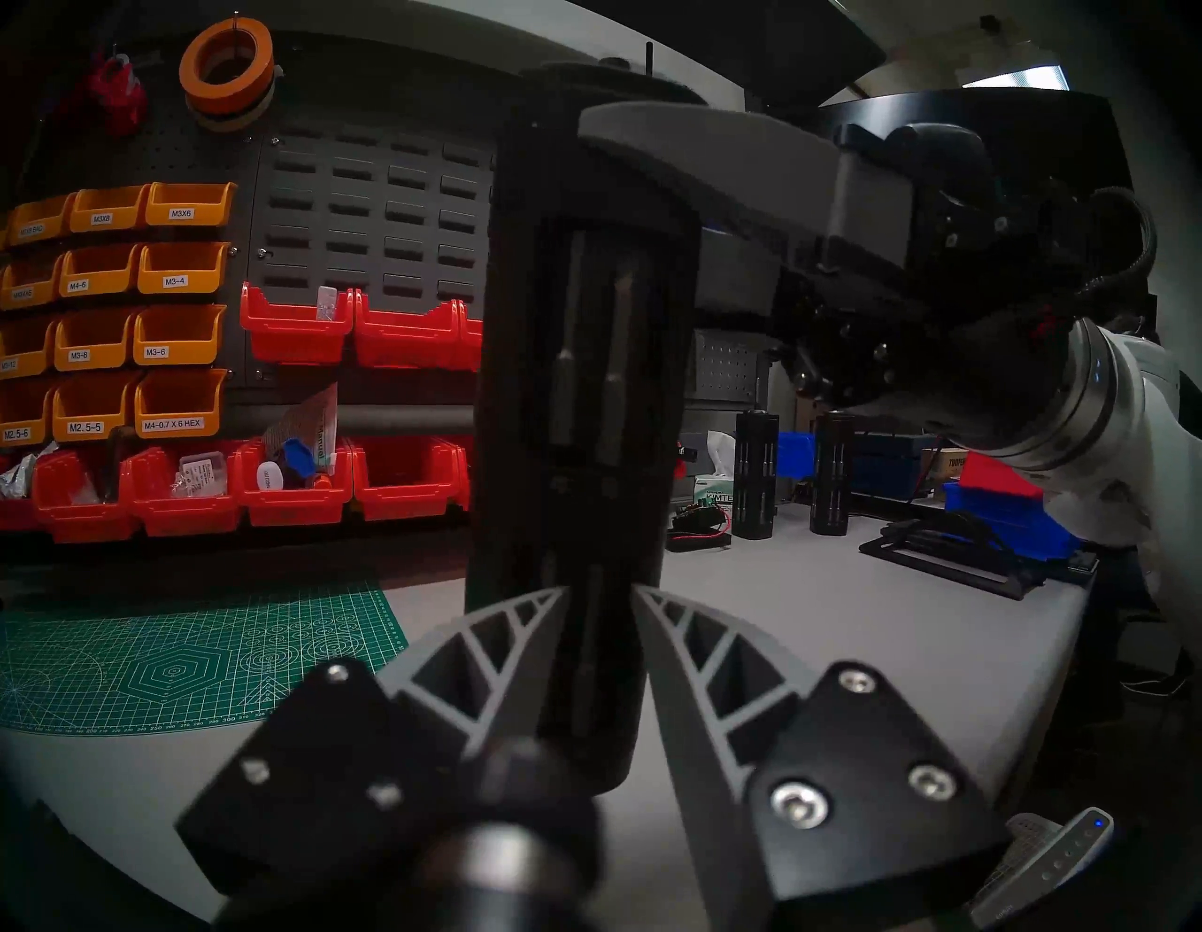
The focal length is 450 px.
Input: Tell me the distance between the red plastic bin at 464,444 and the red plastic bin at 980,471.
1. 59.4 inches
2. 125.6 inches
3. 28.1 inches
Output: 3.
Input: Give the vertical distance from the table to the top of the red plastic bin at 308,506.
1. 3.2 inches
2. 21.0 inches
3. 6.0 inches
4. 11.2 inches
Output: 3.
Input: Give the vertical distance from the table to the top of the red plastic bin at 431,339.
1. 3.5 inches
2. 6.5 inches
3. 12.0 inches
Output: 3.
